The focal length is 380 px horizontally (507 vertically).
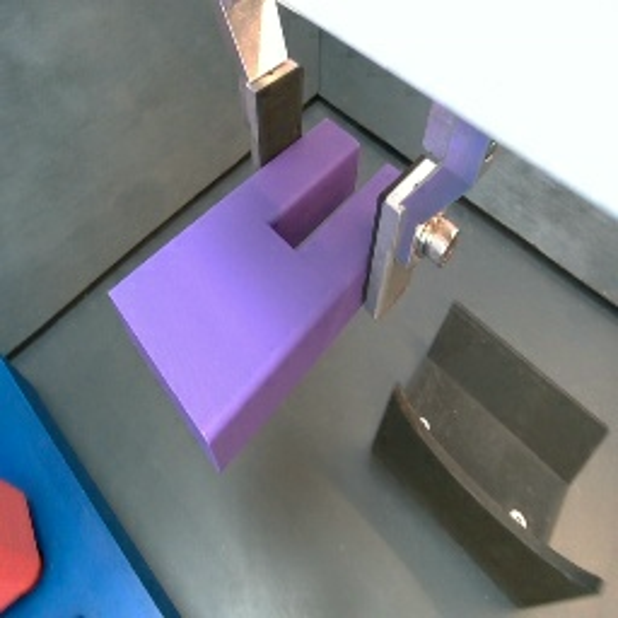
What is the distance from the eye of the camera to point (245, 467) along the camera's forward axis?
0.275 m

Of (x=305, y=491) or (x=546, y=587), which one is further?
(x=305, y=491)

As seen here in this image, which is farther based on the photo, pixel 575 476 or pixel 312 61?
pixel 312 61

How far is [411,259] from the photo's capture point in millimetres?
127

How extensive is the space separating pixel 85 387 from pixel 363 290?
10.00 inches

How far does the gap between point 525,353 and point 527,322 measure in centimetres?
2.6

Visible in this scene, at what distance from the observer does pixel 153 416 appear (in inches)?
11.43

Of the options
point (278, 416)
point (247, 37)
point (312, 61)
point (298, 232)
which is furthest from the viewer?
point (312, 61)

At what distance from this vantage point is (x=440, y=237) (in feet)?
0.381

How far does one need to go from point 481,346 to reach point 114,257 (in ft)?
1.048

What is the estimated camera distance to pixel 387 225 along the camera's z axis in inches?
4.59

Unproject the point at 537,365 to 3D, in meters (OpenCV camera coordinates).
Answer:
(0.199, 0.034, 0.316)

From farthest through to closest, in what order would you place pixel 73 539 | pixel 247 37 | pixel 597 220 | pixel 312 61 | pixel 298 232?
pixel 312 61, pixel 597 220, pixel 73 539, pixel 298 232, pixel 247 37

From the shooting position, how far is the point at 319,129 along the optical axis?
0.170 m

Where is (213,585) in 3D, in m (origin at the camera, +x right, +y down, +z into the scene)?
(-0.057, 0.133, 0.242)

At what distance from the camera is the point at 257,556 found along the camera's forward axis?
25.0 centimetres

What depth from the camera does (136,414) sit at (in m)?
0.291

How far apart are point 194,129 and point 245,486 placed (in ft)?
0.868

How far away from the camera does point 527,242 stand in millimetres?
376

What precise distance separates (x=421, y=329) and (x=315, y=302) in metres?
0.226

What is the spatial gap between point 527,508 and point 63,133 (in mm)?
421

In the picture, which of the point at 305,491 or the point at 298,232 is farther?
the point at 305,491

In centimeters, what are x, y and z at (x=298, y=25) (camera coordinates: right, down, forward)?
(-0.4, -25.2, 44.0)
